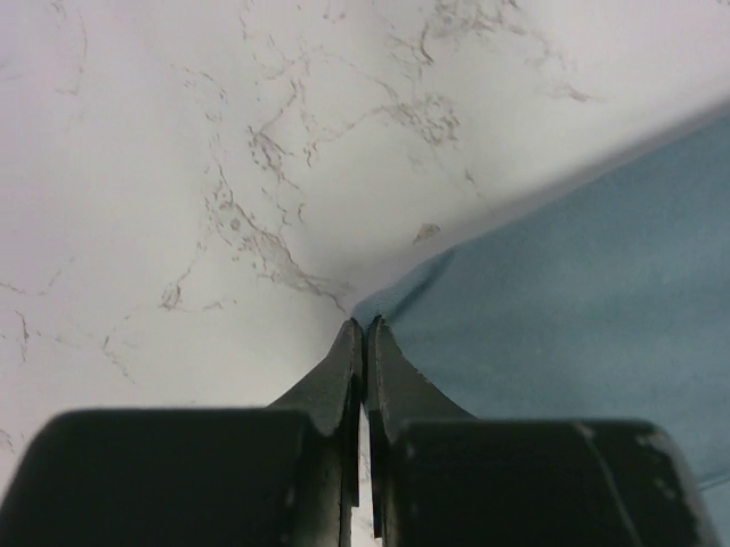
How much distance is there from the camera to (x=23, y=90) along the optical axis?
18.3 centimetres

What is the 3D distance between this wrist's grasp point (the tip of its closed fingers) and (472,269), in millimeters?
55

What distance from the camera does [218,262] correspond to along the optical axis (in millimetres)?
186

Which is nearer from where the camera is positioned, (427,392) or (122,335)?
(427,392)

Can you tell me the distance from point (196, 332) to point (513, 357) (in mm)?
133

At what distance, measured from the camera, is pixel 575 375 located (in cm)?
18.0

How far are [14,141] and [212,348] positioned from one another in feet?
0.39

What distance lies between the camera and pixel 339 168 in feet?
0.58

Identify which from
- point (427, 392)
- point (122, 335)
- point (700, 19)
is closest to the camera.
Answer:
point (427, 392)

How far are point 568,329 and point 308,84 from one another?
0.463 feet

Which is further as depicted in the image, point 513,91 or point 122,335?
point 122,335

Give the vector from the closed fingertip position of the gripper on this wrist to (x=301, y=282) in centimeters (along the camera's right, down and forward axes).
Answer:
(-2.7, -1.6, 3.6)

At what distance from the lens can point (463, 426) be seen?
3.4cm

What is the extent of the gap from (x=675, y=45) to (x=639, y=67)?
0.047ft

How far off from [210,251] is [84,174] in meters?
0.06

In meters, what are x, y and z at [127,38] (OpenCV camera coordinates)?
(-0.098, -0.095, 0.177)

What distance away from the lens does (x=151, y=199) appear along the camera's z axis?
0.18 m

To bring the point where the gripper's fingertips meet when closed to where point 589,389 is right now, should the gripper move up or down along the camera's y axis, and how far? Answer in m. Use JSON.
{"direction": "down", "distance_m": 0.028}

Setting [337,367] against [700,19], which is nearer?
[337,367]

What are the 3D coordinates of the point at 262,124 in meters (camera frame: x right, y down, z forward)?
(-0.043, -0.060, 0.177)

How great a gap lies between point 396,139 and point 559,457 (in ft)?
0.51

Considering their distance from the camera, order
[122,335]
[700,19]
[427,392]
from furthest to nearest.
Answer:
1. [122,335]
2. [700,19]
3. [427,392]

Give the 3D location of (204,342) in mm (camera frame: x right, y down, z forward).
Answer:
(-72, 29, 192)

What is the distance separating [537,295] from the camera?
177 millimetres

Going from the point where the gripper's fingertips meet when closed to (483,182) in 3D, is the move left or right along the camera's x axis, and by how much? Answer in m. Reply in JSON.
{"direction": "right", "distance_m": 0.045}

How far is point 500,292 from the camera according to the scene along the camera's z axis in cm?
17.8

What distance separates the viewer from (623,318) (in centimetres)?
17.5
